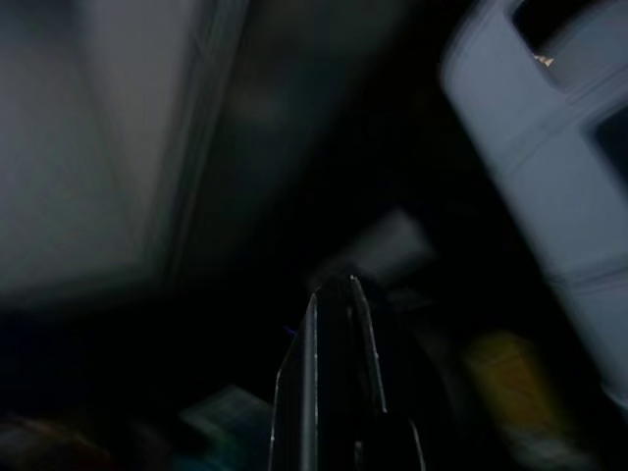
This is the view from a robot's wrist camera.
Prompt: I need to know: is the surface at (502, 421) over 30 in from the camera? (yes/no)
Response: No.

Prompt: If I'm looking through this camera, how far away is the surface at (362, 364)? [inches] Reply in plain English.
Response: It's 2.9 in away.

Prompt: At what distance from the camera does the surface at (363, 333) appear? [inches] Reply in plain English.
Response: About 3.1 in.

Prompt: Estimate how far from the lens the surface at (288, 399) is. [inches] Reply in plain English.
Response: 2.7 in from the camera.

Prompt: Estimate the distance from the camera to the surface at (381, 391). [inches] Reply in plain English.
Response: The camera is 2.6 in from the surface at (381, 391).

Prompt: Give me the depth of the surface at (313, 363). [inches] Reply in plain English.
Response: I'd estimate 2.8 in.

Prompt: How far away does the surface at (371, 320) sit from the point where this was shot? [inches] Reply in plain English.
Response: Somewhere near 3.2 in.

